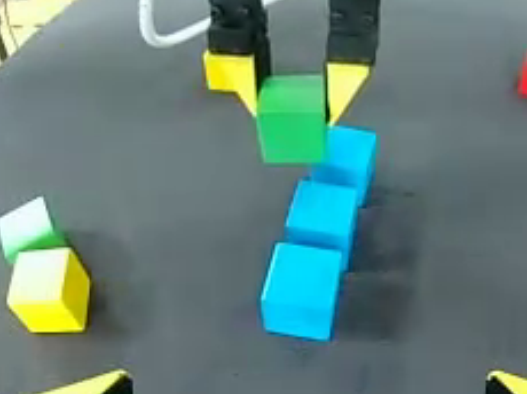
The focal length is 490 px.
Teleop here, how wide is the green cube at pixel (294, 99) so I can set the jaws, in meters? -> Close to 0.031 m.
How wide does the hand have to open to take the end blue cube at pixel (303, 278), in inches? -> I'd put it at 1.2 in.
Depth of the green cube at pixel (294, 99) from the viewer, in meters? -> The depth is 0.213 m.
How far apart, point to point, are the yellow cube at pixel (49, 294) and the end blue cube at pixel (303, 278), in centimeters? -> About 11.5 cm.
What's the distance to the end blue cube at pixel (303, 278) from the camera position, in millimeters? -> I'd estimate 201 mm.
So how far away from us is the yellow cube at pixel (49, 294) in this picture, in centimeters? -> The yellow cube at pixel (49, 294) sits about 18.9 cm away.
